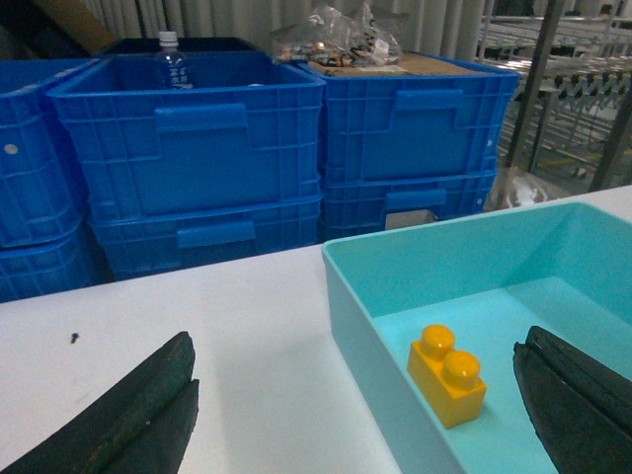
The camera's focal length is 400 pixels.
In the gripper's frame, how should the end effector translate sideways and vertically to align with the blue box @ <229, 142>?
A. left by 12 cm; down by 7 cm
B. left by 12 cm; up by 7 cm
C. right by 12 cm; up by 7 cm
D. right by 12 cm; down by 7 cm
A
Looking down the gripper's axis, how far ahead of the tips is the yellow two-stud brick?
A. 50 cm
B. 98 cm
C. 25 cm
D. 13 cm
D
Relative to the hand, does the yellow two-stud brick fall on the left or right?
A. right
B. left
A
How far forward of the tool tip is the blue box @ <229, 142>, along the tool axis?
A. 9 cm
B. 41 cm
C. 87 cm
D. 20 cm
B
